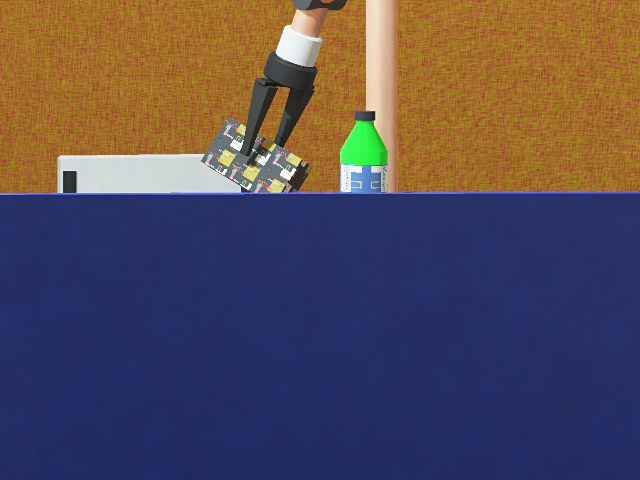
**Question:** Would you say the point at (x=314, y=46) lies more than 10ft from where the camera is?
**Answer:** yes

**Question:** I want to know how far the box seen at (x=257, y=166) is from the camera.
**Answer:** 13.2ft

**Question:** How far away does the point at (x=71, y=372) sit from the point where this was shot?
**Answer:** 9.1ft

